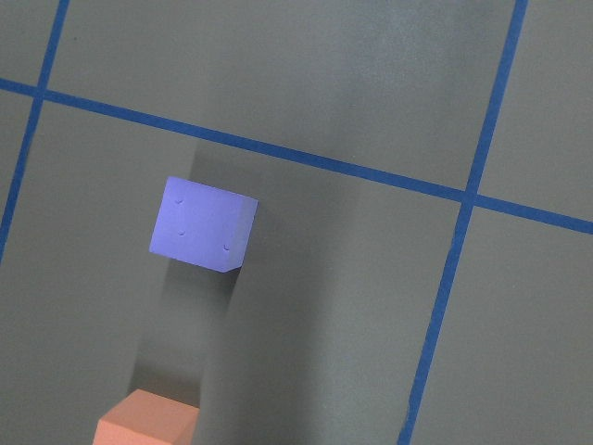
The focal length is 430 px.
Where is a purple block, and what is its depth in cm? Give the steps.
Location: (202, 227)
Edge pixels: (193, 263), (213, 187)
Size in pixels = sqrt((213 - 193)^2 + (263 - 187)^2) = 79 px
True size: about 5.9 cm
Distance = focal length * true size / size in pixels = 430 * 5.9 / 79 = 32.1 cm
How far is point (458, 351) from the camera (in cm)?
36.3
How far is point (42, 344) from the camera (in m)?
0.400
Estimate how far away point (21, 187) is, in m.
0.404
